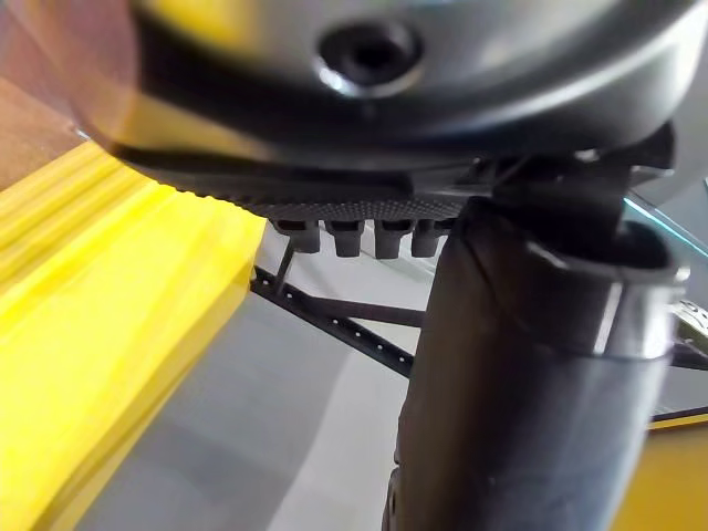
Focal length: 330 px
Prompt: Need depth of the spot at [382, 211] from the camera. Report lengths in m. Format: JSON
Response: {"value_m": 0.075}

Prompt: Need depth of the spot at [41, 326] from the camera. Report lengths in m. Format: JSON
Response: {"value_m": 0.167}

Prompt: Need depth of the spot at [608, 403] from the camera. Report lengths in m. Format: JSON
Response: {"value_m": 0.049}

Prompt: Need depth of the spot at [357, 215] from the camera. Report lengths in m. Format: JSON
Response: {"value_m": 0.080}

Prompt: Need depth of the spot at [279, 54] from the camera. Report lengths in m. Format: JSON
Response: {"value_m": 0.040}

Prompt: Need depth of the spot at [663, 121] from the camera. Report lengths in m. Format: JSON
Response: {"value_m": 0.046}

